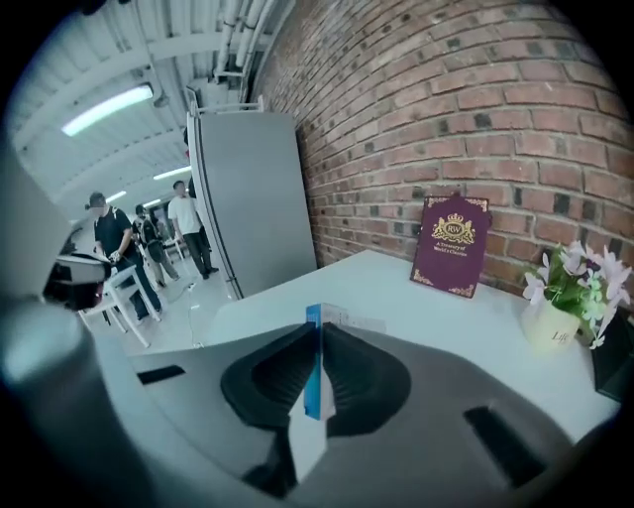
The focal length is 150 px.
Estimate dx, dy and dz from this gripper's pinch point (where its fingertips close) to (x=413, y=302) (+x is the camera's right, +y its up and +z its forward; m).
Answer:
(0.228, -0.072, 0.198)

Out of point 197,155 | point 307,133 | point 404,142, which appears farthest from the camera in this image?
point 307,133

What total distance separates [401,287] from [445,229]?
0.598 ft

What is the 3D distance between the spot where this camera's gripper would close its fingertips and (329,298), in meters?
0.29

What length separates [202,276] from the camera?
2365 millimetres

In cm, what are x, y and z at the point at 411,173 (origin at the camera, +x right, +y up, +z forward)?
(27.8, 22.6, 37.8)

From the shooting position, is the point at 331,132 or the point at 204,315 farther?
the point at 204,315

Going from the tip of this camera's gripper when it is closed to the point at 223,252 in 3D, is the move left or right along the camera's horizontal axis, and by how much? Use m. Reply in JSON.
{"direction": "left", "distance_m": 0.460}

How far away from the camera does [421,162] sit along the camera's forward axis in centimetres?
34.0

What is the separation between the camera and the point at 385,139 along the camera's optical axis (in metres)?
0.40

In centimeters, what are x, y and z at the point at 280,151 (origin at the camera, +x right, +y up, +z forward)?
(-20.3, 51.8, 70.2)

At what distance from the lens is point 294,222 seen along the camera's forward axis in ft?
2.74

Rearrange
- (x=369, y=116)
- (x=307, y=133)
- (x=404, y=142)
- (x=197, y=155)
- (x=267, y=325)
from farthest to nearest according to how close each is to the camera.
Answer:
1. (x=307, y=133)
2. (x=197, y=155)
3. (x=369, y=116)
4. (x=404, y=142)
5. (x=267, y=325)

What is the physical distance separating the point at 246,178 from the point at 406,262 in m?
0.79

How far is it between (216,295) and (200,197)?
1.84 meters

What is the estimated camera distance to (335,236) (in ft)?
2.70

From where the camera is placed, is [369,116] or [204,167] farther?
[204,167]

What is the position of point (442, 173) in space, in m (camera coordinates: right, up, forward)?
(0.327, 0.200, 0.304)

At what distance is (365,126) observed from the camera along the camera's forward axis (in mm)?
441

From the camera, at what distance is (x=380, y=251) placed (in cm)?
58.0

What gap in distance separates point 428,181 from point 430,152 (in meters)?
0.08

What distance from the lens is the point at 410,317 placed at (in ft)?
0.88

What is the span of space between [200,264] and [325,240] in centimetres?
261.3

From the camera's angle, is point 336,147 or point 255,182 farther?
point 255,182

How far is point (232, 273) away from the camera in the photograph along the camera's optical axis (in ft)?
2.29

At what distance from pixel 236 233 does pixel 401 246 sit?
727 millimetres

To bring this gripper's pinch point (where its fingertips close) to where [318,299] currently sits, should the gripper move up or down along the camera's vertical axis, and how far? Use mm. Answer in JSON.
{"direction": "down", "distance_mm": 81}
